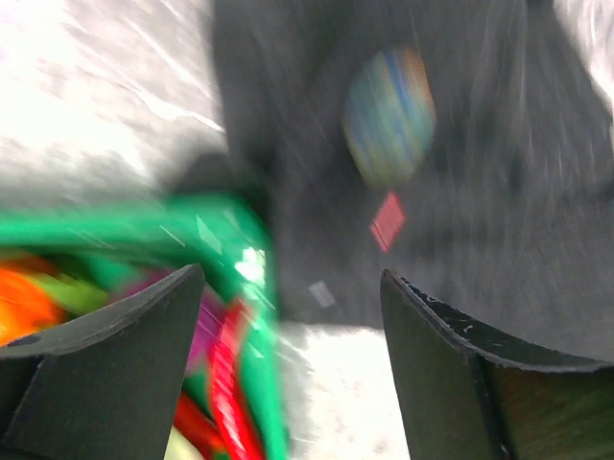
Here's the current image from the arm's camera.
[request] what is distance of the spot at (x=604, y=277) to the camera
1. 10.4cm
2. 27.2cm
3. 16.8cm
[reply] 2
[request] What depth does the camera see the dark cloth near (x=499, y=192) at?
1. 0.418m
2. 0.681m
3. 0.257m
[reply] 3
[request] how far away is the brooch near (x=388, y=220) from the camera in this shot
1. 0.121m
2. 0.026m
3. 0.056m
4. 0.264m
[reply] 4
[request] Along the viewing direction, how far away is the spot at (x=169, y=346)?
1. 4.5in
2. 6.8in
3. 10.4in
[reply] 1
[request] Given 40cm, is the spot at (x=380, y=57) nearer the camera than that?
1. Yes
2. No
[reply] 1
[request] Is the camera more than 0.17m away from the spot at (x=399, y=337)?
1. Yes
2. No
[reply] 2
